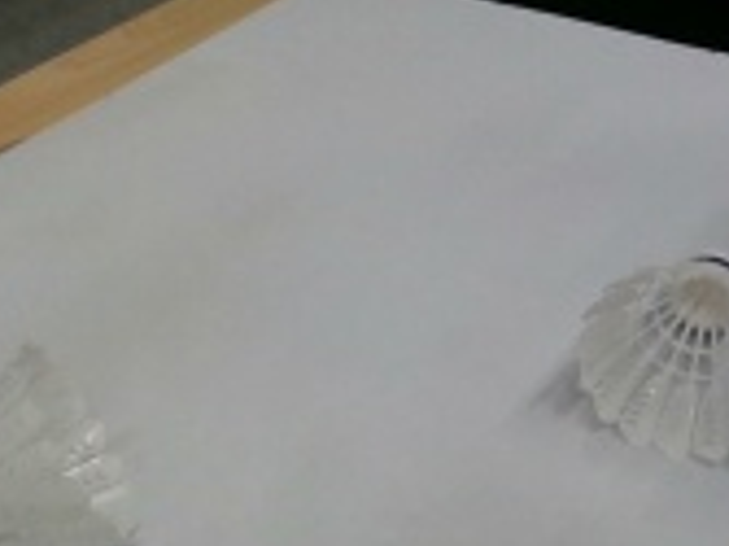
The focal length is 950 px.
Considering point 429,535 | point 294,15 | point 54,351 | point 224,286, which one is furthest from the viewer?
point 294,15

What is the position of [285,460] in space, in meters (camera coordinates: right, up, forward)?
(-0.025, -0.059, 0.303)

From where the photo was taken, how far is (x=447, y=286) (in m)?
0.368

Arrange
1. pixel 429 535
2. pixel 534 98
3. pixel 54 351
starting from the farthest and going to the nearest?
pixel 534 98 > pixel 54 351 > pixel 429 535

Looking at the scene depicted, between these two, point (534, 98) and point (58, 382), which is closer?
point (58, 382)

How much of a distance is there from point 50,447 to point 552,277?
0.665 feet

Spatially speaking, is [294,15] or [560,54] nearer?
[560,54]

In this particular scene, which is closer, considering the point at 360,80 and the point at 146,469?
the point at 146,469

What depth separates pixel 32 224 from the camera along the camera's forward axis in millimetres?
410

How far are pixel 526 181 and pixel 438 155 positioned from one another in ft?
0.145

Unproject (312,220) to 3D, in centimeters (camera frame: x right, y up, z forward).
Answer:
(-2.2, 2.2, 40.4)

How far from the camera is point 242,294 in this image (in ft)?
1.206

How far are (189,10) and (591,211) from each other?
343 millimetres

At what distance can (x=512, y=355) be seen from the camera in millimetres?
337

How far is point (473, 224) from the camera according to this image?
0.398 meters

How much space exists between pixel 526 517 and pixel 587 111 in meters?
0.243

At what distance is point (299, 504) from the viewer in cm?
29.0

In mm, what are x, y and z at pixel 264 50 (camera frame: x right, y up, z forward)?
(-57, 126, 533)

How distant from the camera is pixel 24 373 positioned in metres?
0.261

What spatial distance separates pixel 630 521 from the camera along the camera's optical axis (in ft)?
0.922

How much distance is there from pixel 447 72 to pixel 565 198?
0.127m

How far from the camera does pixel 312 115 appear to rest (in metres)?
0.475

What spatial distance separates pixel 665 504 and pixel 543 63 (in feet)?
0.926
